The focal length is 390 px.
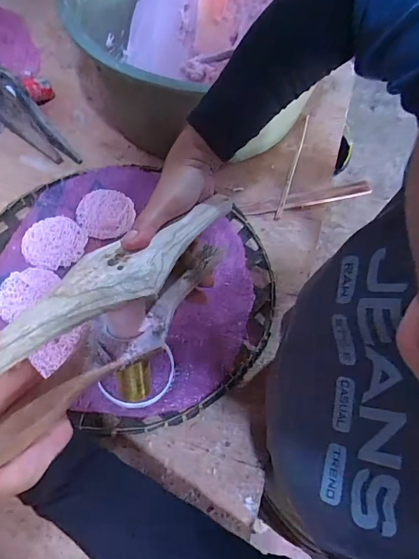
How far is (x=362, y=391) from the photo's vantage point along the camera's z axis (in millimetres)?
287

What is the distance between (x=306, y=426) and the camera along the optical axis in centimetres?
31.2

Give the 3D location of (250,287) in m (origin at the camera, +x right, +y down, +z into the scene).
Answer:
(0.051, 0.011, 0.508)

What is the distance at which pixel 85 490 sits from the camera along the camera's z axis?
10.69 inches

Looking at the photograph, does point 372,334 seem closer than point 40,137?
Yes

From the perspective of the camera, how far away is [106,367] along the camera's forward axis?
0.291 m

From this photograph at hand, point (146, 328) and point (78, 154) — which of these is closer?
point (146, 328)

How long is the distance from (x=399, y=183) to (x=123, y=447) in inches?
63.84

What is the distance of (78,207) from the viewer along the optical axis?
0.538 metres

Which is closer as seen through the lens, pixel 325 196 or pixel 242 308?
pixel 242 308

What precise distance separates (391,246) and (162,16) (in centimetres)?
55.7

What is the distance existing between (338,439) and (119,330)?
18.7cm

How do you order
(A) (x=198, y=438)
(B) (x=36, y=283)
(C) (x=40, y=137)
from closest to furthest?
(A) (x=198, y=438)
(B) (x=36, y=283)
(C) (x=40, y=137)

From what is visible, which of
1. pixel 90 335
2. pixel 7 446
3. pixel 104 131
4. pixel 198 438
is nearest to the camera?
pixel 7 446

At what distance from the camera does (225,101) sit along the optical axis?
35.1cm

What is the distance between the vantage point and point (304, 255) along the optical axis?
21.67 inches

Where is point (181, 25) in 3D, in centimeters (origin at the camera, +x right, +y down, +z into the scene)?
(-4.4, -38.2, 59.4)

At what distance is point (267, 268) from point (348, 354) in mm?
238

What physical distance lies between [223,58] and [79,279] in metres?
0.437

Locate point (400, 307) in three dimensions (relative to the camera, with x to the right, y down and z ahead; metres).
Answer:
(0.124, 0.019, 0.266)

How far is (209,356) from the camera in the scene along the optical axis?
45.9 centimetres

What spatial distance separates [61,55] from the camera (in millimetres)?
708

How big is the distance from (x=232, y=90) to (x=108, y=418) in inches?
13.57
